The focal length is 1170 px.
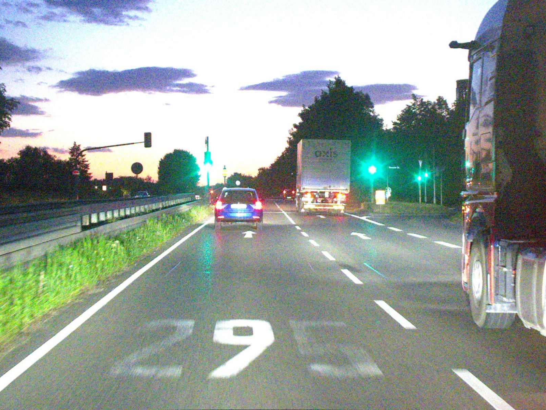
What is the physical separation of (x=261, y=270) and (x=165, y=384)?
12309 mm

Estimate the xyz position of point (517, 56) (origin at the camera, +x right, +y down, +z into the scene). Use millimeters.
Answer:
(2406, -1445, 11528)

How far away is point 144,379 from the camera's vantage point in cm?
933

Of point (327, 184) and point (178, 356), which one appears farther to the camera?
point (327, 184)

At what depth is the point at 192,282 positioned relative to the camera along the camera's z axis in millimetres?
18611

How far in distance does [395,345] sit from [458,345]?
2.00ft

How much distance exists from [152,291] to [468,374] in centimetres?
812

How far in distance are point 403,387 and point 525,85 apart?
3615 millimetres

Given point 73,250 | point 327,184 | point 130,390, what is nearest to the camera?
point 130,390

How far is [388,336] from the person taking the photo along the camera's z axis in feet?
39.8

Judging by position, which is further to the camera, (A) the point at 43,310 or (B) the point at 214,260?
(B) the point at 214,260

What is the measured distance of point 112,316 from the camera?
13652 millimetres

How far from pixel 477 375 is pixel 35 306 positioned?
16.7 ft

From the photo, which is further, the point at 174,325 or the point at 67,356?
the point at 174,325

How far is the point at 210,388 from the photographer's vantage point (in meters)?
8.83

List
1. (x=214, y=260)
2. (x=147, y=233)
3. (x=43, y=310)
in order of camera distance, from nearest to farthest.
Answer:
1. (x=43, y=310)
2. (x=214, y=260)
3. (x=147, y=233)

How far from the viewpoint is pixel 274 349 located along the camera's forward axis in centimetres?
1105

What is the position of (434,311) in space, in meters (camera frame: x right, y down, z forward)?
(2.02, 1.32, 14.65)

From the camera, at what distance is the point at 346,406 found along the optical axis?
834cm

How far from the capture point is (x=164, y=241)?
28.3 m

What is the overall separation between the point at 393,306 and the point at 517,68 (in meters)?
4.65

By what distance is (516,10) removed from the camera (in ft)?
38.9

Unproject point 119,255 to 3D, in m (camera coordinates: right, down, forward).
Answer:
(-2.56, 0.84, 19.56)
